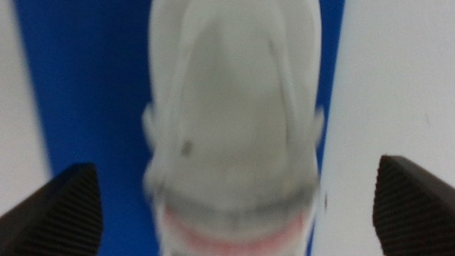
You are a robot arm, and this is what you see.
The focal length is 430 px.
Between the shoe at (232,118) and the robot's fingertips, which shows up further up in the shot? the shoe at (232,118)
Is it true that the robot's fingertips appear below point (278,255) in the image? no
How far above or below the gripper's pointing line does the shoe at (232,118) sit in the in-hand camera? up 0.017 metres
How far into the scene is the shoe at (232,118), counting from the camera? 0.136 metres
